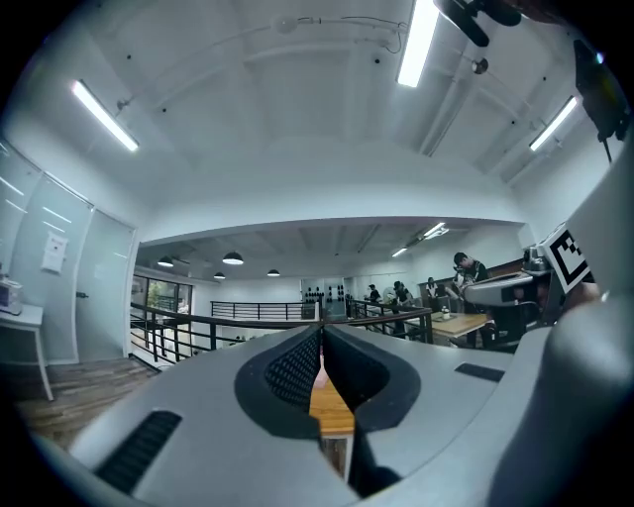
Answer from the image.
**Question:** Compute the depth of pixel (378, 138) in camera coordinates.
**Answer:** In camera coordinates, pixel (378, 138) has a depth of 2.104 m.

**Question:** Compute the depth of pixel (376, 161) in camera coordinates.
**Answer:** In camera coordinates, pixel (376, 161) has a depth of 1.948 m.

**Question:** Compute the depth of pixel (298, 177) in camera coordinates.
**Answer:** In camera coordinates, pixel (298, 177) has a depth of 1.918 m.

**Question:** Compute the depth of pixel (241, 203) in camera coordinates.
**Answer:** In camera coordinates, pixel (241, 203) has a depth of 1.860 m.

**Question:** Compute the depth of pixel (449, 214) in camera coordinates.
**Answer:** In camera coordinates, pixel (449, 214) has a depth of 1.670 m.

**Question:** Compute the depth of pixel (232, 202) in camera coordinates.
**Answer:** In camera coordinates, pixel (232, 202) has a depth of 1.877 m.

